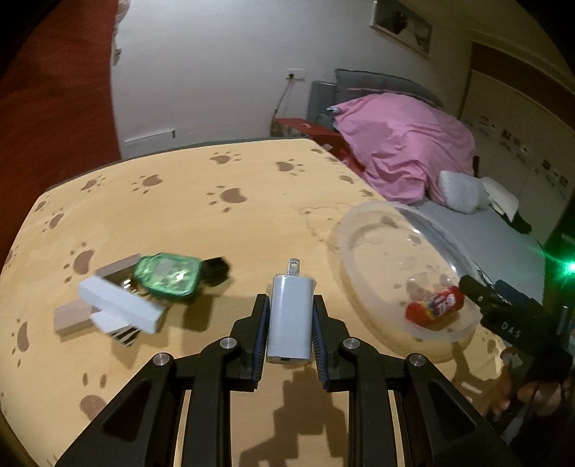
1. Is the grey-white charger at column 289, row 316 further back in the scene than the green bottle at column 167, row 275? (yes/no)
No.
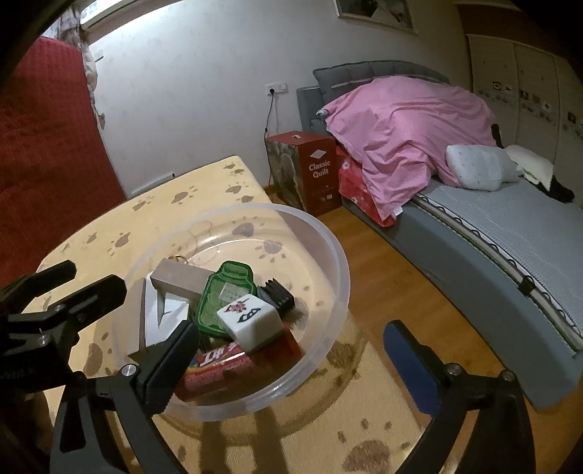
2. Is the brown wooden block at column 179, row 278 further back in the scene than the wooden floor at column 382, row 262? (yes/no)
No.
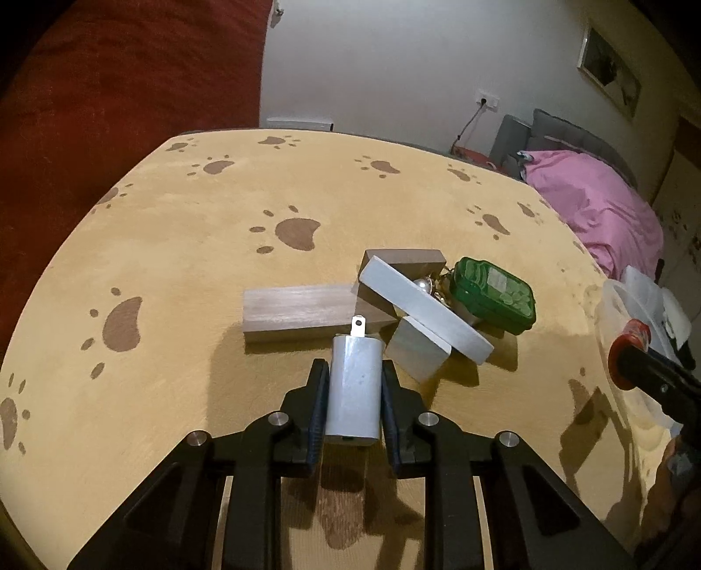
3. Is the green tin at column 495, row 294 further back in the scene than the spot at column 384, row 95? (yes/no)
No.
